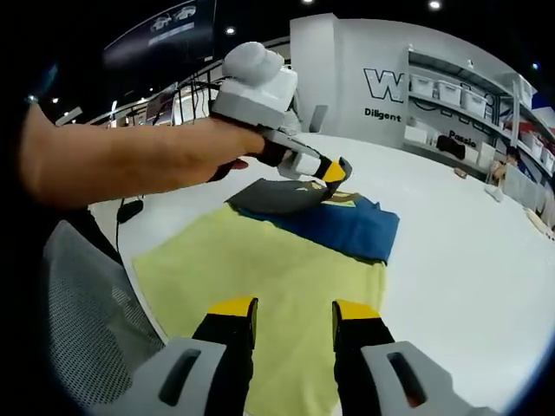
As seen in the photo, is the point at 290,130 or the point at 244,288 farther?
the point at 290,130

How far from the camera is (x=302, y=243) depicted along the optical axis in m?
0.289

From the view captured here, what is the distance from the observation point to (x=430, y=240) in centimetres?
26.9

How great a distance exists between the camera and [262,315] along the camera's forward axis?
0.620 feet

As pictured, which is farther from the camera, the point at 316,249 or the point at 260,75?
the point at 316,249

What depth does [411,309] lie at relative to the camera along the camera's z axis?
17.1 cm

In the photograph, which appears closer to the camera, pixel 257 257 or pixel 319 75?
pixel 257 257

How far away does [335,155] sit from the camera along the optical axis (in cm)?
69.4

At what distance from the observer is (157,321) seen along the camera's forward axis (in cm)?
16.4

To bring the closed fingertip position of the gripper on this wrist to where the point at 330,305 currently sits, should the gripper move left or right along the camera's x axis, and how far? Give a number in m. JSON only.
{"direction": "right", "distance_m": 0.041}

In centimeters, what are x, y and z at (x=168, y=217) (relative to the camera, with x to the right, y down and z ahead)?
(-27.7, 0.3, 36.5)

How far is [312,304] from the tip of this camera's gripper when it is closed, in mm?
89

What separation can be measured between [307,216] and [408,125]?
7.066 feet

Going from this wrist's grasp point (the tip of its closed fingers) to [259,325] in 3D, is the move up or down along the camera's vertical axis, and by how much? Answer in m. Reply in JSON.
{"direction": "down", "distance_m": 0.067}

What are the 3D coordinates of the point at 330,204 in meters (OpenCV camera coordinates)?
(0.090, -0.024, 0.370)

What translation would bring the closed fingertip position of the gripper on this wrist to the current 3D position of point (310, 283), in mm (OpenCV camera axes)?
(19, 32, 98)

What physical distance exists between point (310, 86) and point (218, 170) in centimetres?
270.7

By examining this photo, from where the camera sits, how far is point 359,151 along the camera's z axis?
774 mm

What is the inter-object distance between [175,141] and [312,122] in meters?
2.392

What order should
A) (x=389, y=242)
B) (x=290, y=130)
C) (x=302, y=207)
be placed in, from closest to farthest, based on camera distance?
(x=389, y=242) → (x=302, y=207) → (x=290, y=130)

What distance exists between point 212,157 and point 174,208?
0.345 meters

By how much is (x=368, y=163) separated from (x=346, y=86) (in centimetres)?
228.2

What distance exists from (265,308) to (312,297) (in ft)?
0.190

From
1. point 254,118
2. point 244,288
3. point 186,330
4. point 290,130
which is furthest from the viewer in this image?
point 290,130

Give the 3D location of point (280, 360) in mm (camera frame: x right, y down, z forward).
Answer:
(-7, 145, 144)

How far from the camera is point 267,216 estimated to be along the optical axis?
0.345m

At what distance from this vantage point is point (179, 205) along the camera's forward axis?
40.6 centimetres
